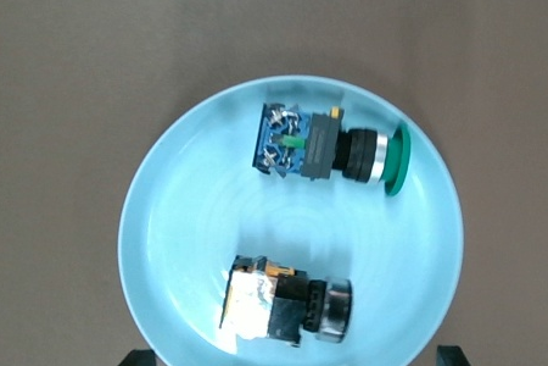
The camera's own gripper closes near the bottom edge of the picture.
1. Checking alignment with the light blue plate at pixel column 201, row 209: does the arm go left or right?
left
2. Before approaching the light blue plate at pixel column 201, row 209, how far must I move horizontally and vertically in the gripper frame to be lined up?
left by 6.0 centimetres and up by 3.7 centimetres
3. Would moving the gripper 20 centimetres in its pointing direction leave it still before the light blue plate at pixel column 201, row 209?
no
